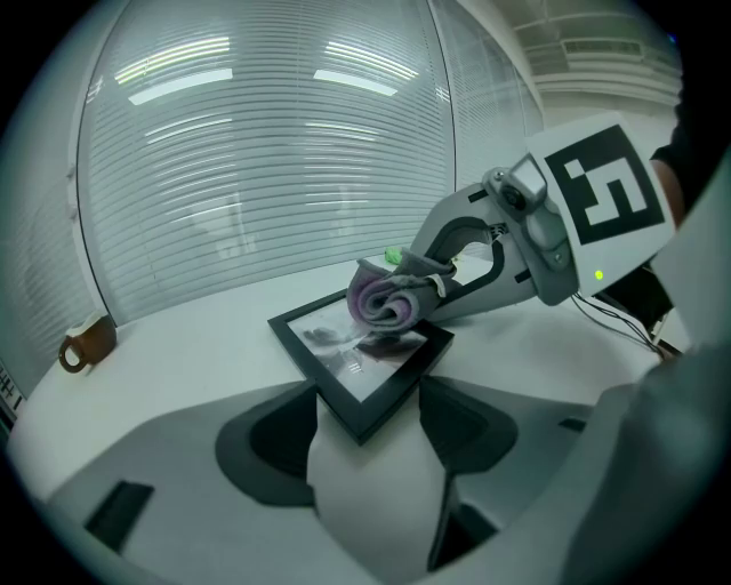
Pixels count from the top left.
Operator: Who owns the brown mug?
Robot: Can't tell from the photo.
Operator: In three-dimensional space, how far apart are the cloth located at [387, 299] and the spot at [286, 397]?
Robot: I get 3.7 in.
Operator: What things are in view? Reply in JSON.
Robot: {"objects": ["table", "picture frame", "cloth", "brown mug", "robot gripper", "black and white square marker", "window blinds", "cables", "small green object"]}
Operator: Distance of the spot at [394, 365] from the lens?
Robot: The spot at [394, 365] sits about 4.9 in away.
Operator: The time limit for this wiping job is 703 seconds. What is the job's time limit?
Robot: The time limit is 703 seconds.
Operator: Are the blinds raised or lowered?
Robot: The blinds are lowered.
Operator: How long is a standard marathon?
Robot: About 42.2 km.
